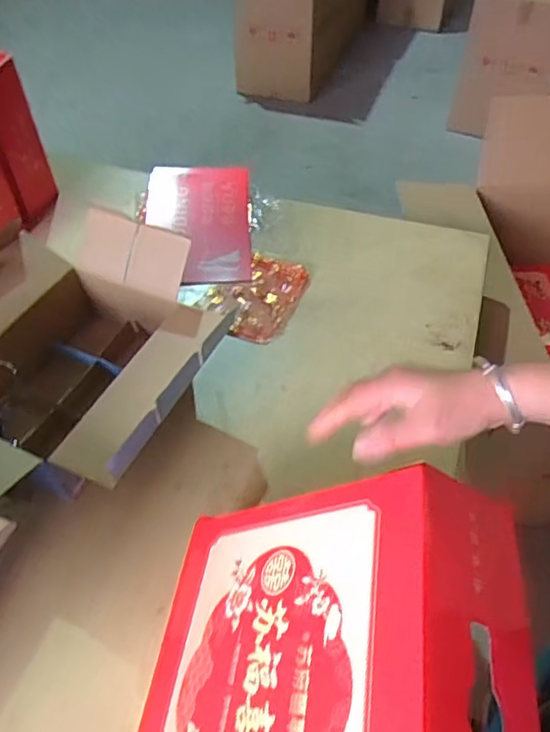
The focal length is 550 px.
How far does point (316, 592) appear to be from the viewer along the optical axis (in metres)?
0.429

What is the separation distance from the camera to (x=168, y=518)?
70.9cm

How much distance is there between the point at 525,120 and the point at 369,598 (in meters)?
1.374

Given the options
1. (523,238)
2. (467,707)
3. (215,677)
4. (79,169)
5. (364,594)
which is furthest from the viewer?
(523,238)

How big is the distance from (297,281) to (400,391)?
1.941 feet

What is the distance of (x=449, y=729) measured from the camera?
0.350 metres

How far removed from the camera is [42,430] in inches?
29.77

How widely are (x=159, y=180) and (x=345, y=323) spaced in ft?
1.733

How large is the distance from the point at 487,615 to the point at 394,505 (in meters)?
0.098

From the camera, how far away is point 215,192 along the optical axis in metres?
1.140

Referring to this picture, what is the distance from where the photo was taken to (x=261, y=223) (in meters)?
1.086

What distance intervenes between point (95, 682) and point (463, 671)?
1.379 feet

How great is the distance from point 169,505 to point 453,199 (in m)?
1.109

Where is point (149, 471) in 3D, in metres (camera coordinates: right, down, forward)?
(-0.164, 0.139, 0.725)

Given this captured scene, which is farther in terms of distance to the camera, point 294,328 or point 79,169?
point 79,169

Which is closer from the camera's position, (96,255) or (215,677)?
(215,677)

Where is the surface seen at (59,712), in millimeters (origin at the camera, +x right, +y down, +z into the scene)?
(-228, 367, 585)

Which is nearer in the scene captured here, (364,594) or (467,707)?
(467,707)

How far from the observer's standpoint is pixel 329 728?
0.361 m

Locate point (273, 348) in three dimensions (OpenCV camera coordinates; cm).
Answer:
(-0.2, -2.9, 89.3)

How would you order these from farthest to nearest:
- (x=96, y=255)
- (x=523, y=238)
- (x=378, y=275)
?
(x=523, y=238) → (x=378, y=275) → (x=96, y=255)

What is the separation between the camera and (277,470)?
0.760 metres

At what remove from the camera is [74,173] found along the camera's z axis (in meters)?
1.315
